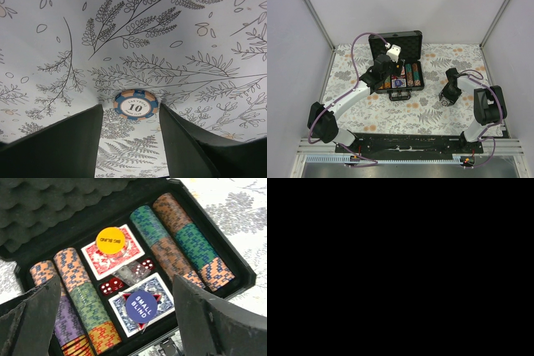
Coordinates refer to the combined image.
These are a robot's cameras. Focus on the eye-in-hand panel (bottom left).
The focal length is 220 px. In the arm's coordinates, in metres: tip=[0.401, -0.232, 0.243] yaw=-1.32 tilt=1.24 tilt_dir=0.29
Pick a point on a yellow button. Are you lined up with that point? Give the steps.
Yellow button: pixel (109, 238)
Where the gripper would land, going straight down: (133, 312)
Offset right in the picture ≈ -0.035 m
Offset up in the picture ≈ 0.121 m
Picture right, in the arm's axes = (cos(yaw), sin(yaw)) = (cos(-1.32), sin(-1.32)) = (0.248, -0.969)
Picture up, in the arm's axes = (-sin(yaw), cos(yaw)) = (0.969, 0.248)
Move = offset right · picture right + offset up · picture up = -0.035 · (0.248, -0.969) + 0.121 · (0.969, 0.248) = (0.109, 0.064) m
Target = tip + move = (0.401, -0.232) + (0.109, 0.064) = (0.510, -0.168) m
Distance to move = √(0.109² + 0.064²) = 0.126 m
Lined up (within 0.02 m)? 0.126 ≥ 0.02, so no
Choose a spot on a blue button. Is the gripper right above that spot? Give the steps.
Blue button: pixel (139, 307)
Where the gripper would land, going straight down: (133, 312)
Offset right in the picture ≈ 0.009 m
Offset up in the picture ≈ 0.008 m
Picture right, in the arm's axes = (cos(yaw), sin(yaw)) = (cos(-1.32), sin(-1.32)) = (0.248, -0.969)
Picture up, in the arm's axes = (-sin(yaw), cos(yaw)) = (0.969, 0.248)
Move = offset right · picture right + offset up · picture up = 0.009 · (0.248, -0.969) + 0.008 · (0.969, 0.248) = (0.010, -0.007) m
Target = tip + move = (0.401, -0.232) + (0.010, -0.007) = (0.411, -0.239) m
Distance to move = √(0.010² + (-0.007)²) = 0.012 m
Lined up (within 0.02 m)? 0.012 < 0.02, so yes
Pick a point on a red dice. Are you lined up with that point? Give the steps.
Red dice: pixel (112, 284)
Where the gripper would land, going straight down: (133, 312)
Offset right in the picture ≈ -0.035 m
Offset up in the picture ≈ 0.046 m
Picture right, in the arm's axes = (cos(yaw), sin(yaw)) = (cos(-1.32), sin(-1.32)) = (0.248, -0.969)
Picture up, in the arm's axes = (-sin(yaw), cos(yaw)) = (0.969, 0.248)
Move = offset right · picture right + offset up · picture up = -0.035 · (0.248, -0.969) + 0.046 · (0.969, 0.248) = (0.036, 0.045) m
Target = tip + move = (0.401, -0.232) + (0.036, 0.045) = (0.437, -0.187) m
Distance to move = √(0.036² + 0.045²) = 0.058 m
Lined up (within 0.02 m)? 0.058 ≥ 0.02, so no
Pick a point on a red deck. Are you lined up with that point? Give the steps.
Red deck: pixel (121, 256)
Where the gripper would land, going straight down: (133, 312)
Offset right in the picture ≈ -0.018 m
Offset up in the picture ≈ 0.092 m
Picture right, in the arm's axes = (cos(yaw), sin(yaw)) = (cos(-1.32), sin(-1.32)) = (0.248, -0.969)
Picture up, in the arm's axes = (-sin(yaw), cos(yaw)) = (0.969, 0.248)
Move = offset right · picture right + offset up · picture up = -0.018 · (0.248, -0.969) + 0.092 · (0.969, 0.248) = (0.085, 0.040) m
Target = tip + move = (0.401, -0.232) + (0.085, 0.040) = (0.486, -0.192) m
Distance to move = √(0.085² + 0.040²) = 0.094 m
Lined up (within 0.02 m)? 0.094 ≥ 0.02, so no
